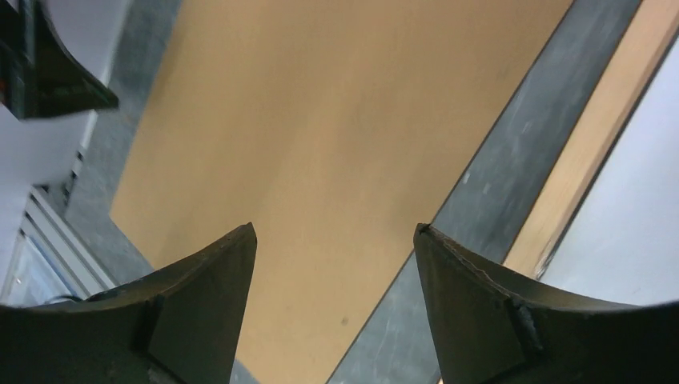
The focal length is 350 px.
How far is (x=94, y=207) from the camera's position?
1.364 ft

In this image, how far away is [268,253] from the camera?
0.296 meters

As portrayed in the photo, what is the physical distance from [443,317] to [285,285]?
0.648ft

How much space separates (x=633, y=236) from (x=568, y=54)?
10.7cm

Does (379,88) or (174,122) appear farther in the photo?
(174,122)

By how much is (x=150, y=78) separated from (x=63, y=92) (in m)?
0.088

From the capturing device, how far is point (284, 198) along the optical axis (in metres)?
0.288

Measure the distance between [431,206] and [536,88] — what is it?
94mm

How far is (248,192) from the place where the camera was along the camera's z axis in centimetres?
30.5

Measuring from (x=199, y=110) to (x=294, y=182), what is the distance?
129 mm

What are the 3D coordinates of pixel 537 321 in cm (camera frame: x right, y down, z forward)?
(3.4, 2.2, 5.9)

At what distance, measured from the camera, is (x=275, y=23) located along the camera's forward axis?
0.291 meters

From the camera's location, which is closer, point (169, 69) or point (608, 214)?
point (608, 214)

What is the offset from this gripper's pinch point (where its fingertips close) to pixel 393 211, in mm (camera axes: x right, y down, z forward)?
(41, -4, 96)

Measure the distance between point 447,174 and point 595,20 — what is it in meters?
0.116

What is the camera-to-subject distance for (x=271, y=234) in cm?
29.4

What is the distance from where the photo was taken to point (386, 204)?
0.813 feet

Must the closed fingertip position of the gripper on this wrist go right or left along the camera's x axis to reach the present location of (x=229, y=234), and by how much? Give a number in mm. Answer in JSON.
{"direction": "left", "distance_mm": 38}

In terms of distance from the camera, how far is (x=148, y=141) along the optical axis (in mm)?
368

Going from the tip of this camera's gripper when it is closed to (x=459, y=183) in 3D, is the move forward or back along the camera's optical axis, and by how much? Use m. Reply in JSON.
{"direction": "forward", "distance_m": 0.076}

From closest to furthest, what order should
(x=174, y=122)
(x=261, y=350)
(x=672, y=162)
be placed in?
1. (x=672, y=162)
2. (x=261, y=350)
3. (x=174, y=122)

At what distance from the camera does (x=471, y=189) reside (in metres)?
0.222

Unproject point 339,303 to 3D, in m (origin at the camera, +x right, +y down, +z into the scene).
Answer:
(0.002, 0.085, 0.266)

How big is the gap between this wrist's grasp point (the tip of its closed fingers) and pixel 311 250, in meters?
0.132

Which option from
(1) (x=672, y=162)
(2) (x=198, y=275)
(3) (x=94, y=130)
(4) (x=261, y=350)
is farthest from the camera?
(3) (x=94, y=130)

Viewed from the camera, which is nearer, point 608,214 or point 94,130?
point 608,214

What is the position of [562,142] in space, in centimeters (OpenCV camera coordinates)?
(13.0, -2.9, 19.9)
